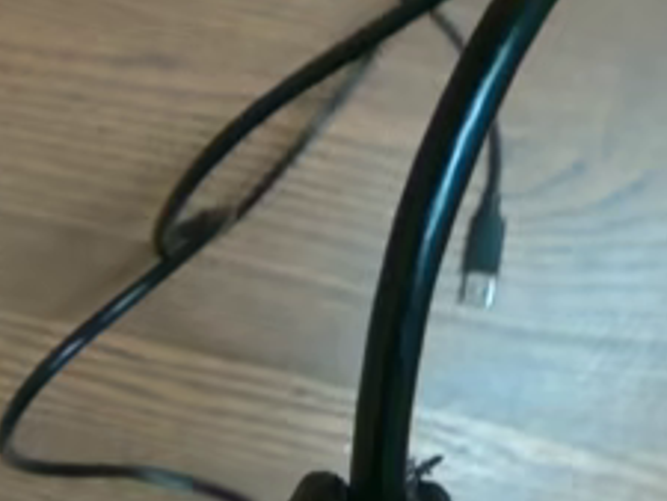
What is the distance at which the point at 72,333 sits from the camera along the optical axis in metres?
0.418

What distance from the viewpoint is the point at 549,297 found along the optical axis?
41.9cm

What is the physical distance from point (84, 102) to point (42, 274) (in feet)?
0.253

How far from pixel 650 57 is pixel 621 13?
25 millimetres

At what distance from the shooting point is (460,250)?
42.1 centimetres

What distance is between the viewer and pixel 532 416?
0.413 m

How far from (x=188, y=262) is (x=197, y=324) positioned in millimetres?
27

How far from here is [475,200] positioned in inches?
16.68

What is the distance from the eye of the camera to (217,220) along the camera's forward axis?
1.387 feet

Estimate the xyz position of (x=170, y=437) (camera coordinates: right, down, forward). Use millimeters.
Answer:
(-67, 77, 413)

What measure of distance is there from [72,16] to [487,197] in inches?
7.98

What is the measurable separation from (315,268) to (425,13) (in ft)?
0.410

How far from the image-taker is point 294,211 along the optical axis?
423 millimetres

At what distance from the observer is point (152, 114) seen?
0.429 m

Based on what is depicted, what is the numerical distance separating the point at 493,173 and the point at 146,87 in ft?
0.520

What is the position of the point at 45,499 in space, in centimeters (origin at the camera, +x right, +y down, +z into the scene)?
(-11.7, 10.2, 41.0)

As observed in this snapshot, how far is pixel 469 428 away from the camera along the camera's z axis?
16.24 inches

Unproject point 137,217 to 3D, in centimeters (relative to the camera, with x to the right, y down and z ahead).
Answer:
(-8.4, -1.5, 42.3)
